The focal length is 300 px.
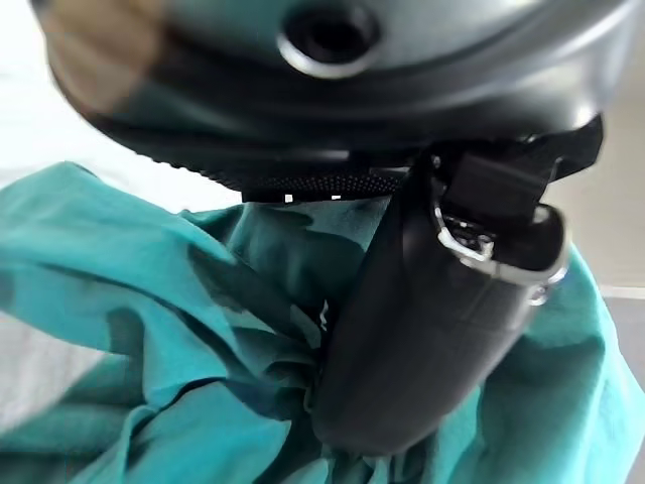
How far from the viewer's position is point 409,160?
0.070 metres

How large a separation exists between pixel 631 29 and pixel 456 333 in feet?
0.178

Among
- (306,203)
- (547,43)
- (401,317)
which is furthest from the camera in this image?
(306,203)

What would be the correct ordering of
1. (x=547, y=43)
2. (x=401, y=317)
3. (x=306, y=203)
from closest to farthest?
(x=547, y=43) → (x=401, y=317) → (x=306, y=203)

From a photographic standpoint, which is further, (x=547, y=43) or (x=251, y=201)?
(x=251, y=201)

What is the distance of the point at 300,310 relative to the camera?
0.287ft

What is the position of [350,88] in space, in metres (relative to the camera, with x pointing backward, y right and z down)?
(-0.048, 0.002, -0.026)

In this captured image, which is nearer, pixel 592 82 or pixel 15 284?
pixel 592 82

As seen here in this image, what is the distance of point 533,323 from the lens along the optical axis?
0.318 feet

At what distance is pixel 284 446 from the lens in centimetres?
8.9

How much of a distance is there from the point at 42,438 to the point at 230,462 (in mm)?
60

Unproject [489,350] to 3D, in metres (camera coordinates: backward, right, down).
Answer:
(-0.064, 0.032, 0.020)

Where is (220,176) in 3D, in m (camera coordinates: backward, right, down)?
(-0.077, -0.030, -0.019)

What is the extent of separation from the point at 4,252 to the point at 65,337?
0.030 meters

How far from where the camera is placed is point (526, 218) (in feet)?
0.204

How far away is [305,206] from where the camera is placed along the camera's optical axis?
9.2cm

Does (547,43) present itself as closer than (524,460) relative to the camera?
Yes

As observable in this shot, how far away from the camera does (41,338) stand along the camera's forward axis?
0.091m

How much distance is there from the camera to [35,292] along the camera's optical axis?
90 mm

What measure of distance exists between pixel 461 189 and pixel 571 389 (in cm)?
7.0

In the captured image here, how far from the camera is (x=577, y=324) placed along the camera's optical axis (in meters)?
0.093

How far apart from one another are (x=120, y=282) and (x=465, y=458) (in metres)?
0.111

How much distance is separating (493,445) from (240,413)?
2.85 inches
